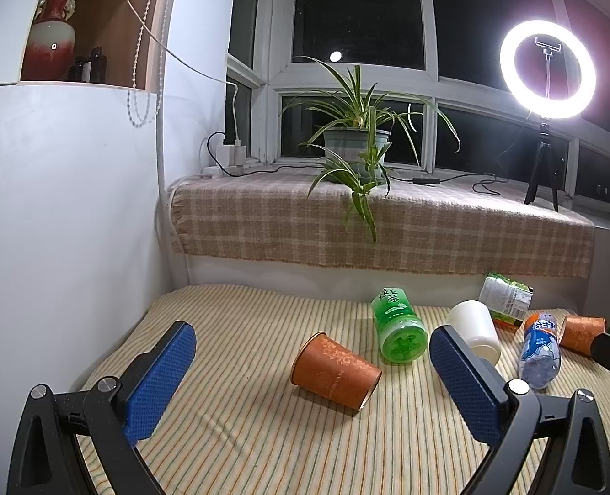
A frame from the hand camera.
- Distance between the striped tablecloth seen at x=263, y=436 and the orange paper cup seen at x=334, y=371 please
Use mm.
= 105
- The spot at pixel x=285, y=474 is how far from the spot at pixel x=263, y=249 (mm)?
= 389
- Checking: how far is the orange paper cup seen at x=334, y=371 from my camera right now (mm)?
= 272
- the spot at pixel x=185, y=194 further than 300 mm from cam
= yes
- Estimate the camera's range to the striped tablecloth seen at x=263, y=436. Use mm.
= 243
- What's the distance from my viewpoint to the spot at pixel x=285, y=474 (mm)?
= 201
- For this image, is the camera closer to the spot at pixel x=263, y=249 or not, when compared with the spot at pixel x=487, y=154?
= yes
